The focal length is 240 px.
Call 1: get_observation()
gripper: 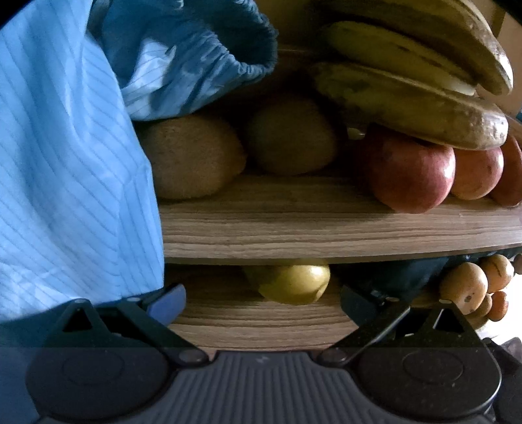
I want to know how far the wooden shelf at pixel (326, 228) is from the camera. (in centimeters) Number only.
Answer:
13.8
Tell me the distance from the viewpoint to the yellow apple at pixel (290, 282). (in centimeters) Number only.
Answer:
14.3
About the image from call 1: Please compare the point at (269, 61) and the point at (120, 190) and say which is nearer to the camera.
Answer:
point at (120, 190)
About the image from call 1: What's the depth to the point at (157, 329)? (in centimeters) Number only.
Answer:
6.9
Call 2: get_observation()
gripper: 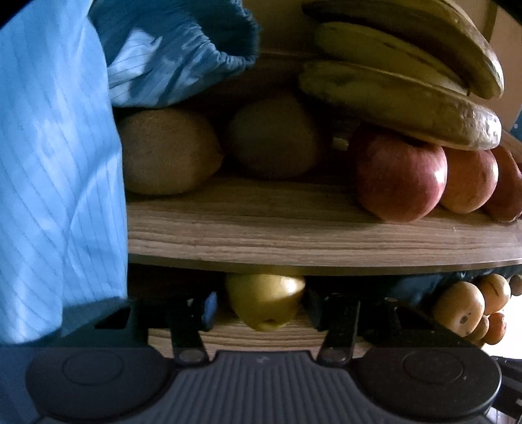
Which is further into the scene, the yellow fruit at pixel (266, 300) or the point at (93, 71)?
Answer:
yellow fruit at pixel (266, 300)
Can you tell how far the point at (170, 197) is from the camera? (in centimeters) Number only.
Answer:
13.4
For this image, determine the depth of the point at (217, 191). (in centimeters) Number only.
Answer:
14.0
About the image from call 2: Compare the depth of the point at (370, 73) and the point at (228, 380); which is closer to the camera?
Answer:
point at (228, 380)
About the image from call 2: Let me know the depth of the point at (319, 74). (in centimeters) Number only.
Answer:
10.6
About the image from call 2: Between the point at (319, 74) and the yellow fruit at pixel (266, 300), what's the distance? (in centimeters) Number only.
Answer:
11.7
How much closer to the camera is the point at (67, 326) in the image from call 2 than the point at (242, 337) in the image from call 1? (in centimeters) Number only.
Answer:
8.1
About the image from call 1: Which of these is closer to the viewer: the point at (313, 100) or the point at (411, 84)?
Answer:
point at (411, 84)
